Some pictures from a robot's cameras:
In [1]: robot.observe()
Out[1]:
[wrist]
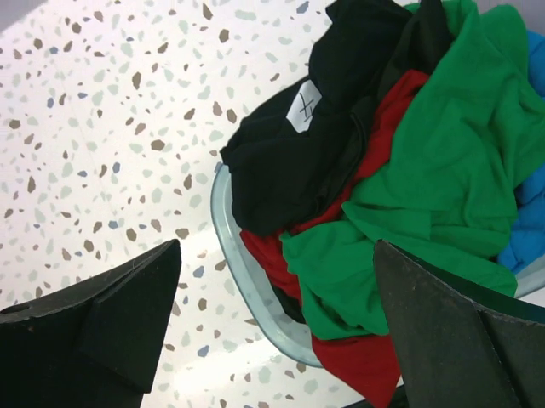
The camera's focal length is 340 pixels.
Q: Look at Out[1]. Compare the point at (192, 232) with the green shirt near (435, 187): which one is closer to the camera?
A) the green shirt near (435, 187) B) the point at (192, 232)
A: A
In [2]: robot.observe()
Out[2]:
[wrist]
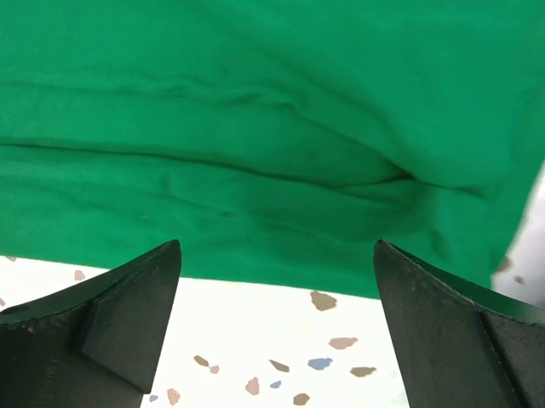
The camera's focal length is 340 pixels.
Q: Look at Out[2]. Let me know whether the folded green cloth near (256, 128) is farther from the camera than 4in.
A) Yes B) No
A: A
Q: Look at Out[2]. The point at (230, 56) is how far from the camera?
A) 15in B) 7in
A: B
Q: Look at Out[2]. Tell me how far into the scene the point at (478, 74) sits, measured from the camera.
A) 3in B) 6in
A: B
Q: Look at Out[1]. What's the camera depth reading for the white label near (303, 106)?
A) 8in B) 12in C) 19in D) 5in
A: B
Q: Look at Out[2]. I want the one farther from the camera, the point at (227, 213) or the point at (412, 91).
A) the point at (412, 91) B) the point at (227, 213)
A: B
